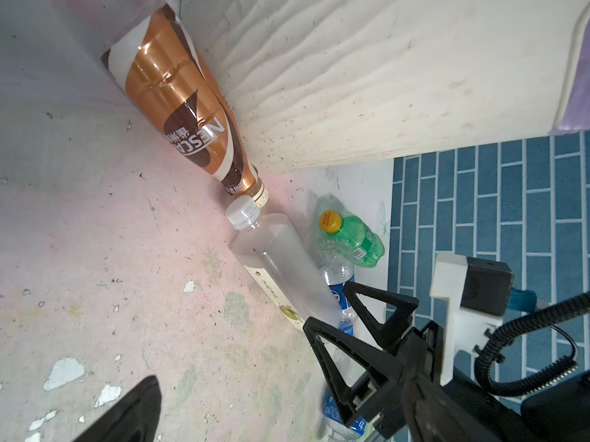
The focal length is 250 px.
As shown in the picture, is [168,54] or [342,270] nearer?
[168,54]

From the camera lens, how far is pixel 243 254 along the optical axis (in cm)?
24.7

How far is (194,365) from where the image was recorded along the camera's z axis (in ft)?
0.748

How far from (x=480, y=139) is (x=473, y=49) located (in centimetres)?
7.4

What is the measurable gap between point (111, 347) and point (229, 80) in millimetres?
221

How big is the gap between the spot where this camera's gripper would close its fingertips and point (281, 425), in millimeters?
308

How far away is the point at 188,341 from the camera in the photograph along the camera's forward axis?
225mm

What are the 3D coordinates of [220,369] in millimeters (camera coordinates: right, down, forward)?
(-80, 148, 250)

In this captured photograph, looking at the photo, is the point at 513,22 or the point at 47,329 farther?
the point at 47,329

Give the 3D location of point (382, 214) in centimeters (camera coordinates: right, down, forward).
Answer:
(21.4, -1.2, 62.9)

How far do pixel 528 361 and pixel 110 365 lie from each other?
723 mm

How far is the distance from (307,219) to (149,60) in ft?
0.872

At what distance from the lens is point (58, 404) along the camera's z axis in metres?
0.151

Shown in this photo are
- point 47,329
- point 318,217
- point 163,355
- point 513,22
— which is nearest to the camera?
point 513,22

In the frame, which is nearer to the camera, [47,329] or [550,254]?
[47,329]

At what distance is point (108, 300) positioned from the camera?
17.8 centimetres

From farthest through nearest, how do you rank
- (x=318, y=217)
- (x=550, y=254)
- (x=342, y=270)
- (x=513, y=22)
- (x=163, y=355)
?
(x=550, y=254), (x=318, y=217), (x=342, y=270), (x=163, y=355), (x=513, y=22)

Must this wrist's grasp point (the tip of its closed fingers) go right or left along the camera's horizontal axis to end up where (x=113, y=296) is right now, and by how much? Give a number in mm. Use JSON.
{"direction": "left", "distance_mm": 135}

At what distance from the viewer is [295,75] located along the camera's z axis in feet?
0.592

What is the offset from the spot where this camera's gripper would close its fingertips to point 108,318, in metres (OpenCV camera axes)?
(-0.137, 0.011, 0.088)

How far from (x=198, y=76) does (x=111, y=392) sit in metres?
0.231

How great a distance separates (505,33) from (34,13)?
269mm

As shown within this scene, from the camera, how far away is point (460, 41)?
13.1 cm

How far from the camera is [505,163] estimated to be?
23.97 inches

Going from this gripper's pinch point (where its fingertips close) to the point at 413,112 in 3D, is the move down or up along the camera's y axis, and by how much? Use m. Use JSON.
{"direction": "up", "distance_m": 0.122}

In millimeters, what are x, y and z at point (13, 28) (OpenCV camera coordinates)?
(-174, -112, 154)

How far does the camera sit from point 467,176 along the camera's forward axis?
0.648 meters
